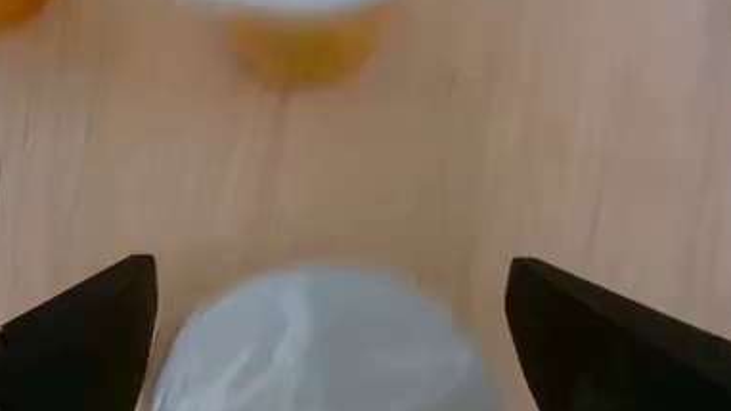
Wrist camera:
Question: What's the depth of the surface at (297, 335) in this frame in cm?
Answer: About 7.6 centimetres.

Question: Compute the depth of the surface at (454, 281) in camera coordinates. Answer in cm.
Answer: About 14.9 centimetres.

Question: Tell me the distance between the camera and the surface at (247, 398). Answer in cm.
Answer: About 7.5 centimetres.

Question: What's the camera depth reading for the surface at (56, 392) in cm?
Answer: About 7.1 centimetres.

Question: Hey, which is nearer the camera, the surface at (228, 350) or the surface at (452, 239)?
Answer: The surface at (228, 350).

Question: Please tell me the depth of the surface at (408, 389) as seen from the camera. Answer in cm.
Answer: About 7.7 centimetres.

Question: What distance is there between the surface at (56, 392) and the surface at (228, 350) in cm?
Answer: About 2.1 centimetres.

